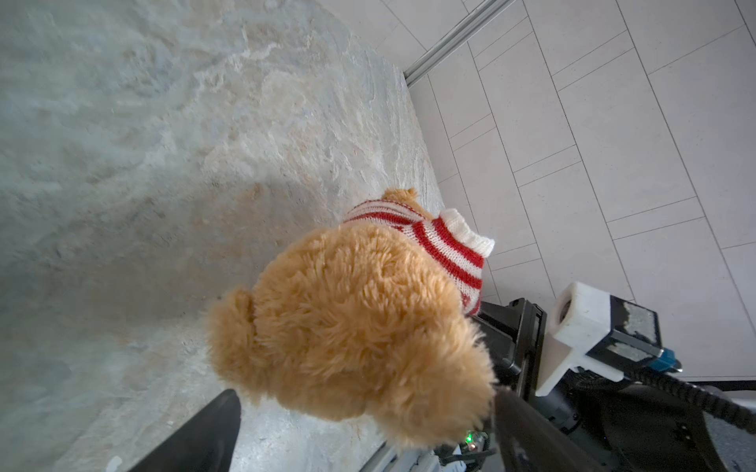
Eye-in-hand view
Under 4 centimetres from my fingertips to the teddy bear? Write 1 for yes and 0 for no.
1
what move, relative to the hand itself, reaches the red-and-white striped knitted sweater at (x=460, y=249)
In cm, please. Round it. Say it as you would aloud.
right: seven centimetres, then up: zero centimetres, then forward: ten centimetres
